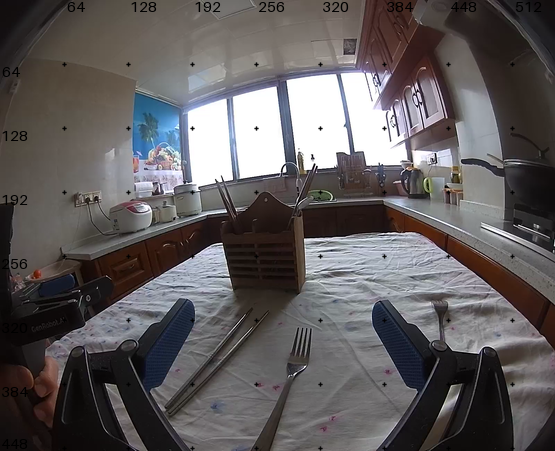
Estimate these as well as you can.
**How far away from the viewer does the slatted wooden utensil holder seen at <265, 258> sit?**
0.388 meters

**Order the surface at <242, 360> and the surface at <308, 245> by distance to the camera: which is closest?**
the surface at <242, 360>

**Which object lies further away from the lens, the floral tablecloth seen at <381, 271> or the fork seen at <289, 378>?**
the floral tablecloth

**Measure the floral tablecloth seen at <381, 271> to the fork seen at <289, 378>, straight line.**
0.315 meters

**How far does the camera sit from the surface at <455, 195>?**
0.884 meters

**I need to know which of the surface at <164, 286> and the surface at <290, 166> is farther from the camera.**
the surface at <290, 166>

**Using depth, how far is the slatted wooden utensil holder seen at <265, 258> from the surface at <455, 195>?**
1.149 meters

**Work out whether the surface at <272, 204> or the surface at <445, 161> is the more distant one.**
the surface at <445, 161>

